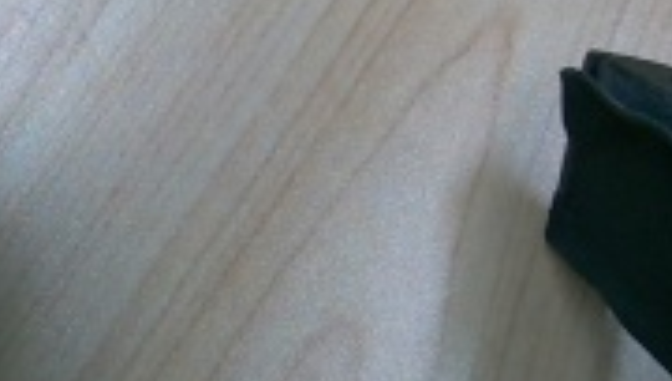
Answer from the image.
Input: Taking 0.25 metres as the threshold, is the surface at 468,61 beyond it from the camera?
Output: nope
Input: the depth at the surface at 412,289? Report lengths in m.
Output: roughly 0.102 metres
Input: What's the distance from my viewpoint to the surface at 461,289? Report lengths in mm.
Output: roughly 103 millimetres
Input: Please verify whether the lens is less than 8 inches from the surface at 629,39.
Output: yep
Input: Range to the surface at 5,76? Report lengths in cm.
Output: roughly 10.2 centimetres
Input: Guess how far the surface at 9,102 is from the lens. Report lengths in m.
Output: roughly 0.101 metres
